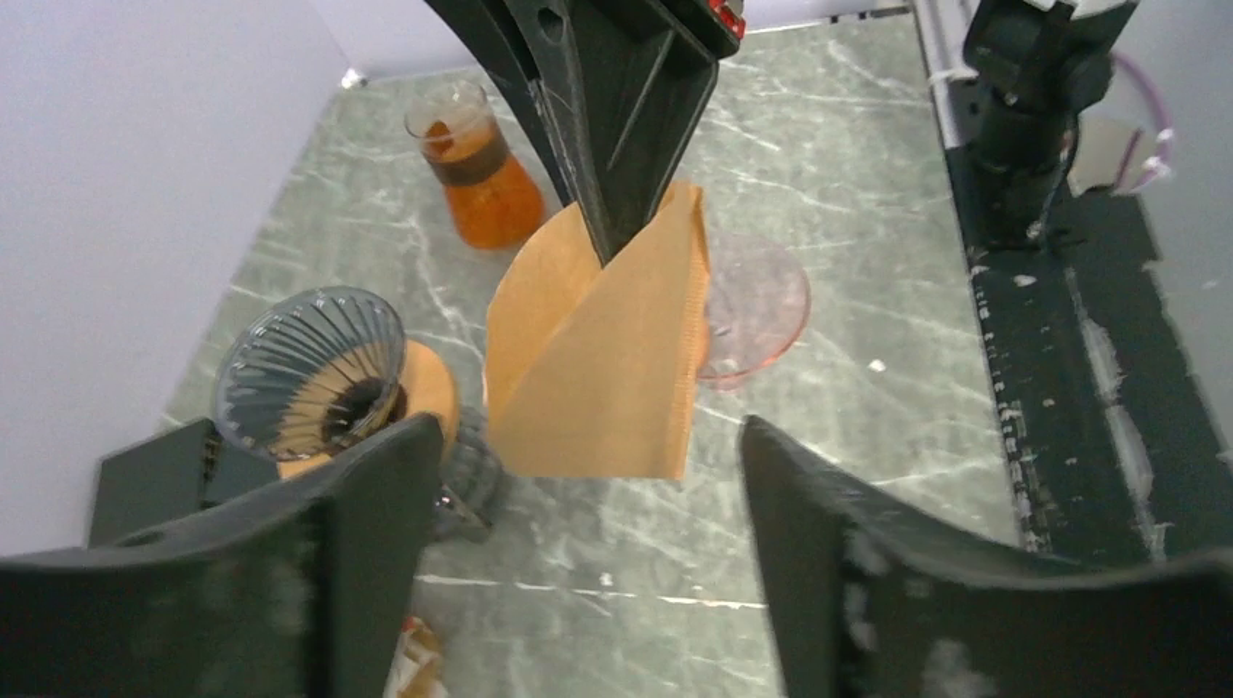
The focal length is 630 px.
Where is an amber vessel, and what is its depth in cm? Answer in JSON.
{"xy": [495, 197], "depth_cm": 55.9}
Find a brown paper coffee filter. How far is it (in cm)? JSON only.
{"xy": [596, 330], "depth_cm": 19.2}
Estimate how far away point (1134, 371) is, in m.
0.408
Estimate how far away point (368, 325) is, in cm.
37.5
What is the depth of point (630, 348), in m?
0.198
